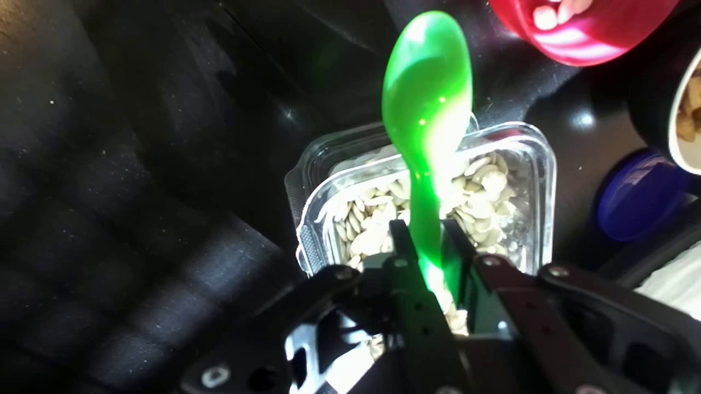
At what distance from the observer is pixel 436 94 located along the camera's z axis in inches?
5.84

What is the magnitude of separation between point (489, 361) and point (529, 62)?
237 millimetres

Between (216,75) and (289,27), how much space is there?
1.90 inches

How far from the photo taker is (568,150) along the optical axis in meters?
0.31

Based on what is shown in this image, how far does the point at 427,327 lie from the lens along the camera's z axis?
0.09 metres

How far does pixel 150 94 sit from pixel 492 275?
0.19 m

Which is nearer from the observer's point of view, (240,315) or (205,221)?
(205,221)

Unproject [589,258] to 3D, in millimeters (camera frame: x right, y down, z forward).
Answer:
(223, 56, 380)

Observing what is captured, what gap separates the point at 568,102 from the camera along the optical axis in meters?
0.29

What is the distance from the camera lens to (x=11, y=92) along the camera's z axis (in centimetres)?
19.8

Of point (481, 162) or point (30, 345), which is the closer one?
point (481, 162)

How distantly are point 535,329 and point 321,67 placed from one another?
0.19m

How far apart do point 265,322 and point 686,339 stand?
0.10 meters

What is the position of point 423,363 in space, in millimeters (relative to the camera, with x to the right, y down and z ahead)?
(13, 31, 77)

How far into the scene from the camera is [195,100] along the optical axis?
0.731 feet

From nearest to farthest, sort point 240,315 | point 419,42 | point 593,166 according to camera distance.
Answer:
1. point 419,42
2. point 240,315
3. point 593,166

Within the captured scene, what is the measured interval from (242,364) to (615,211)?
0.38 m

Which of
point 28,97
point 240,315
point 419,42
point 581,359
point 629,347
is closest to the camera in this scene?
point 581,359

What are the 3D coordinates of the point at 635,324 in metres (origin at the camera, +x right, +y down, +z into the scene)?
(0.070, 0.031, 0.099)

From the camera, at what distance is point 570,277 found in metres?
0.12

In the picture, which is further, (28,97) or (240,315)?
(240,315)

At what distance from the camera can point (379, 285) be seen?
0.12 m

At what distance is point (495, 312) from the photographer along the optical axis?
105 mm
